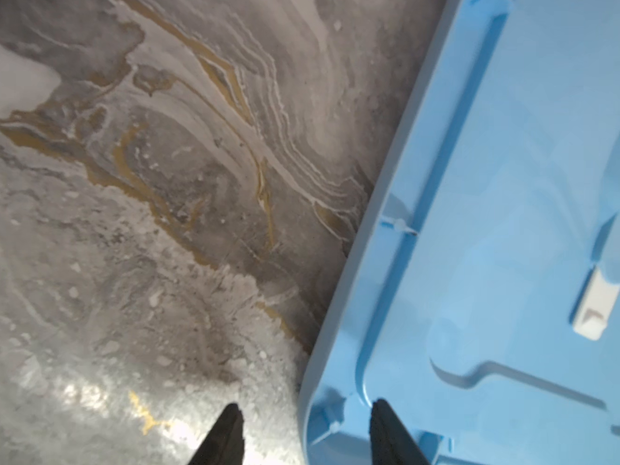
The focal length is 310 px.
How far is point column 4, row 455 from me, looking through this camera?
3.5 inches
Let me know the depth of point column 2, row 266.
3.2 inches
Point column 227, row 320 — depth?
4.0 inches
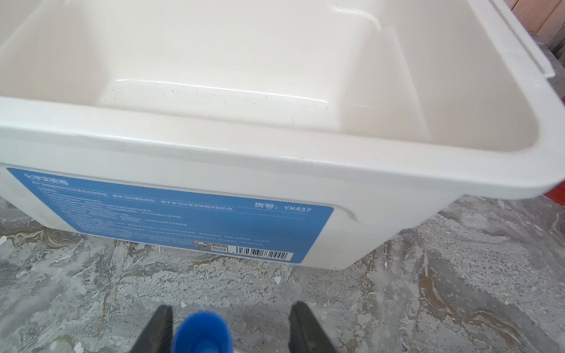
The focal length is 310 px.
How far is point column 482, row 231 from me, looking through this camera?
12.3 inches
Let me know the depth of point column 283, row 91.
13.8 inches
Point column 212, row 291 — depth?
9.6 inches
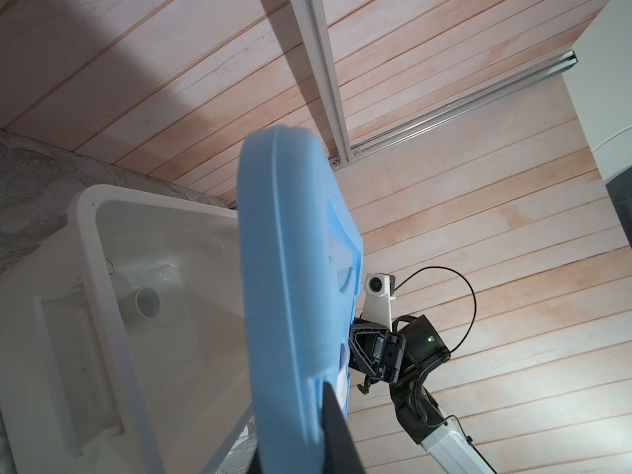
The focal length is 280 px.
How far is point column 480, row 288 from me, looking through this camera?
30.0 inches
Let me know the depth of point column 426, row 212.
30.9 inches
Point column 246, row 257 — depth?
2.8 inches
